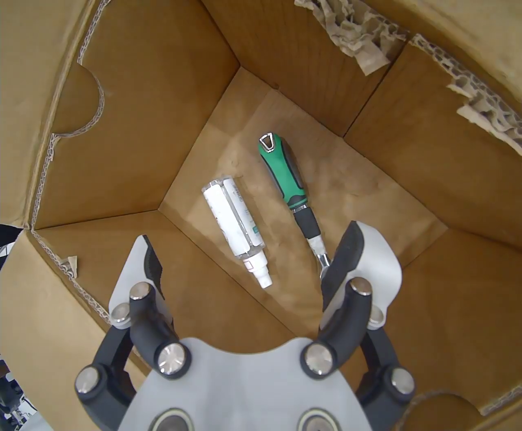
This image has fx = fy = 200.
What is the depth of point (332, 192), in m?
0.224
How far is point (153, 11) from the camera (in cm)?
11.9
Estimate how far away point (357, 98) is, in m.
0.129
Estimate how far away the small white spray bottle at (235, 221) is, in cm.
23.5
